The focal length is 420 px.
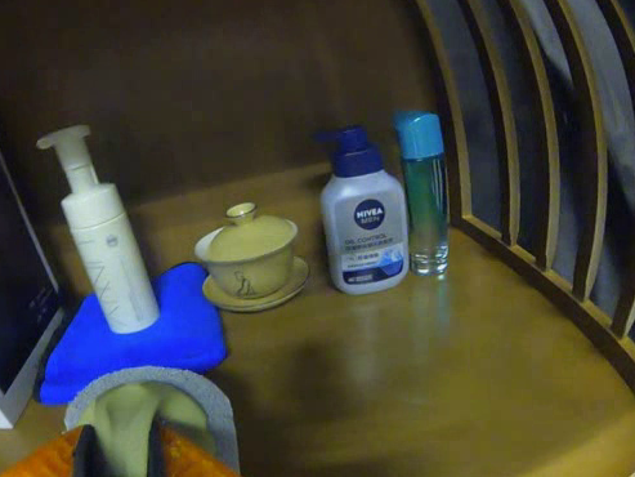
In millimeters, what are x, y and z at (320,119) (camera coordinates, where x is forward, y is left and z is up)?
(370, -9, 120)

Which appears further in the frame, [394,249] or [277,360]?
[394,249]

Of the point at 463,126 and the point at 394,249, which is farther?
the point at 463,126

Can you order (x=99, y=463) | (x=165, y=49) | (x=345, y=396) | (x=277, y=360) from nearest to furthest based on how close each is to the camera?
1. (x=99, y=463)
2. (x=345, y=396)
3. (x=277, y=360)
4. (x=165, y=49)

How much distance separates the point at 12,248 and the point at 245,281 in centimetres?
18.6

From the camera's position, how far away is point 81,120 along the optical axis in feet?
1.056

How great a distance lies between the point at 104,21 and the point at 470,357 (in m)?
0.407

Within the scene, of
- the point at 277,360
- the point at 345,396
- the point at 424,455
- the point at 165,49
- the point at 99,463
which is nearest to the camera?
the point at 99,463

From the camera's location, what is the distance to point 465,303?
0.304 metres

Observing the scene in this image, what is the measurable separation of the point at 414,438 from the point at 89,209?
26.3 cm

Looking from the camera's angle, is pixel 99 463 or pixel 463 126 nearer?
pixel 99 463

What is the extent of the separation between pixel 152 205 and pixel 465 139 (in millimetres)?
299

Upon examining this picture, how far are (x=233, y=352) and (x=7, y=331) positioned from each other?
0.163m

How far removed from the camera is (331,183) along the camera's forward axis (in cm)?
30.6

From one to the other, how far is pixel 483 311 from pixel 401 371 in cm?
9.0

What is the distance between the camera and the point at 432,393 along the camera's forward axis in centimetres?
22.7

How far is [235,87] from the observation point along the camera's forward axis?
0.344 metres

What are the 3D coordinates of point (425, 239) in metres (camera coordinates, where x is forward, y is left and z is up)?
(0.339, -0.090, 0.000)

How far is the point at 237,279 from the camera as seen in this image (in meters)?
0.306

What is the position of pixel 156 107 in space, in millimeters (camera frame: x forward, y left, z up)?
(335, 131, 134)

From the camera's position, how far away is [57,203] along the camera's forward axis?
341 mm

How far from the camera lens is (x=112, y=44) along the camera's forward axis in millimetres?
303

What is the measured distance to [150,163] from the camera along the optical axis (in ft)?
1.154
